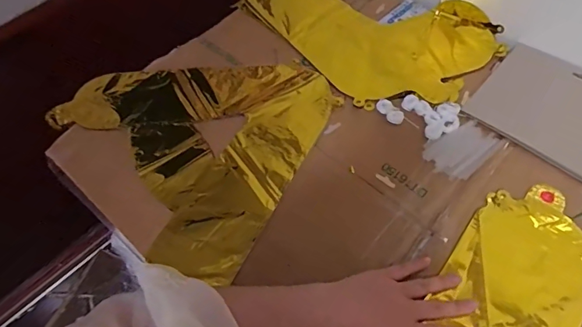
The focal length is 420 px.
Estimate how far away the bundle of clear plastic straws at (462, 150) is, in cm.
53.3
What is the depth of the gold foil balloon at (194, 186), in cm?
58.4
